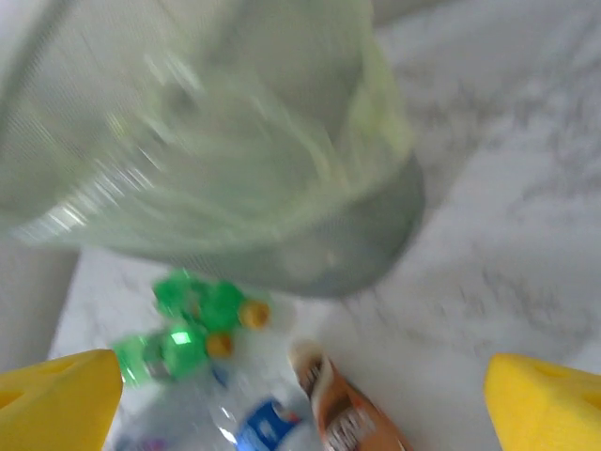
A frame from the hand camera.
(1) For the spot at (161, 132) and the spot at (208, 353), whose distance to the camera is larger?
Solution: spot at (208, 353)
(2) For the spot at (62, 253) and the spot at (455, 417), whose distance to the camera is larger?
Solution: spot at (62, 253)
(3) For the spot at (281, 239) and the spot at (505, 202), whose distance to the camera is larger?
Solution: spot at (505, 202)
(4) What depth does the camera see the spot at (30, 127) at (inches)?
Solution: 10.9
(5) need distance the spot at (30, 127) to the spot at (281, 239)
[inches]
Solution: 8.6
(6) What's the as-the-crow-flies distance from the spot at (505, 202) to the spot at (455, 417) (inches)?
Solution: 7.4
